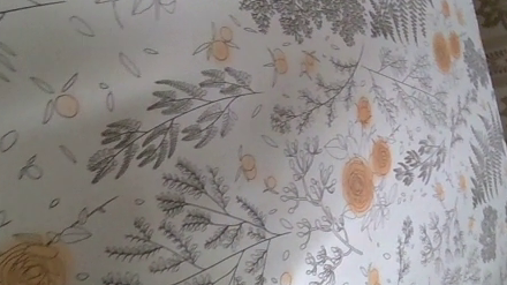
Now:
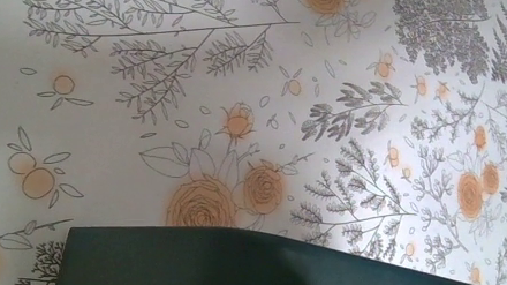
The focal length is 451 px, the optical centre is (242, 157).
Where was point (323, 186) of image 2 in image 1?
[139, 240]
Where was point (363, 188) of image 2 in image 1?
[207, 223]
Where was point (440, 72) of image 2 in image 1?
[305, 38]
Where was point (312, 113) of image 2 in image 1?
[106, 138]
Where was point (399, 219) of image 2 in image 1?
[266, 247]
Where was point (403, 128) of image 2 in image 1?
[260, 124]
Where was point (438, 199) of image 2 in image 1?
[318, 202]
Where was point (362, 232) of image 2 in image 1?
[212, 283]
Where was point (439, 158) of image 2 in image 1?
[314, 151]
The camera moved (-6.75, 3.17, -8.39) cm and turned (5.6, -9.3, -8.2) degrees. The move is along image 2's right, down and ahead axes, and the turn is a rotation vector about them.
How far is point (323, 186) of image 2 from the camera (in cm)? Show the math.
Match in image 1: (139, 240)
Lens distortion: small
Corrected for the turn = (139, 240) rotated by (-5.6, 9.3, 8.2) degrees = (199, 273)
Shift in x = 199 - 323 = -124 px
Pixels from centre = 199 - 242 = -43 px
Depth = (focal length × move right - pixels from centre × move ahead) / shift = (451 × (-6.75) - (-43) × (-8.39)) / (-124) = (-3044.25 - 360.77) / (-124) = -3405.02 / (-124) = 27.5 cm
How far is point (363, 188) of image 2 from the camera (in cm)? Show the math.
Match in image 1: (207, 223)
Lens distortion: small
Corrected for the turn = (207, 223) rotated by (-5.6, 9.3, 8.2) degrees = (268, 268)
Shift in x = 268 - 363 = -95 px
Pixels from centre = 268 - 242 = 26 px
Depth = (focal length × move right - pixels from centre × move ahead) / shift = (451 × (-6.75) - 26 × (-8.39)) / (-95) = (-3044.25 - (-218.14)) / (-95) = -2826.11 / (-95) = 29.7 cm
